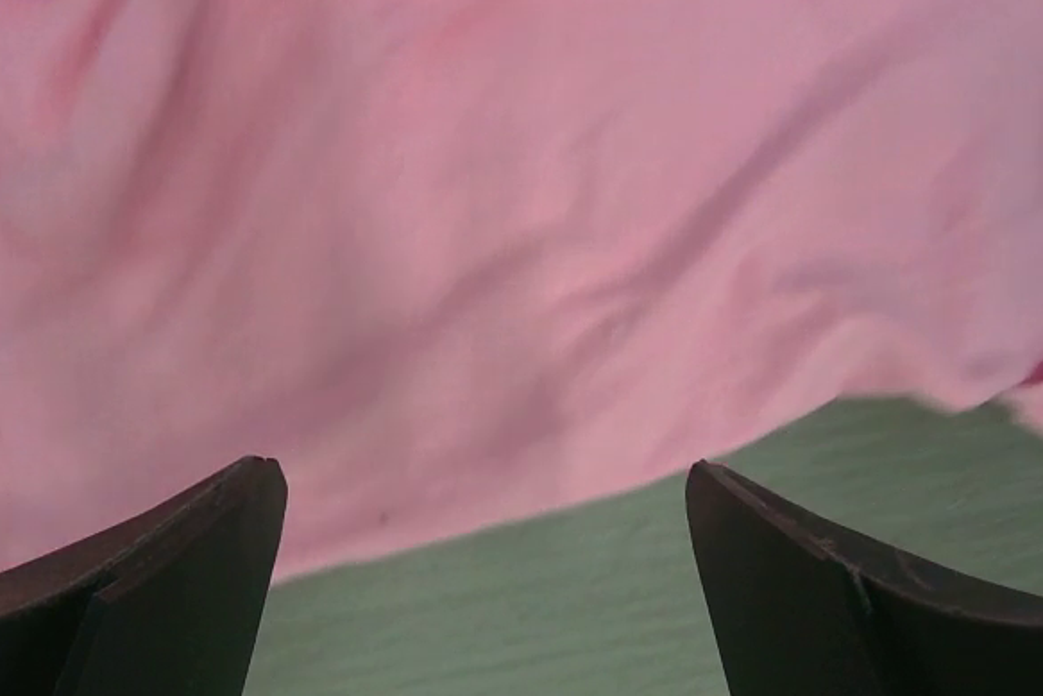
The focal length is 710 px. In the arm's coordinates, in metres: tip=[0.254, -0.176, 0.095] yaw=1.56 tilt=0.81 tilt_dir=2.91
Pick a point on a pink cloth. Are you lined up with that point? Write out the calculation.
Pink cloth: at (485, 242)
Going straight down, the gripper lands at: (429, 426)
Offset right in the image: about 0.018 m
Offset up in the image: about 0.059 m
Image right, in the arm's axes = (cos(yaw), sin(yaw)) = (cos(1.56), sin(1.56)) = (0.011, 1.000)
Image up, in the arm's axes = (-sin(yaw), cos(yaw)) = (-1.000, 0.011)
Move = offset right * image right + offset up * image up = 0.018 * (0.011, 1.000) + 0.059 * (-1.000, 0.011) = (-0.059, 0.019) m
Goal = tip + move = (0.254, -0.176) + (-0.059, 0.019) = (0.195, -0.157) m
Length of the move = sqrt((-0.059)^2 + 0.019^2) = 0.062 m
Lined up (within 0.02 m)? 0.062 >= 0.02, so no
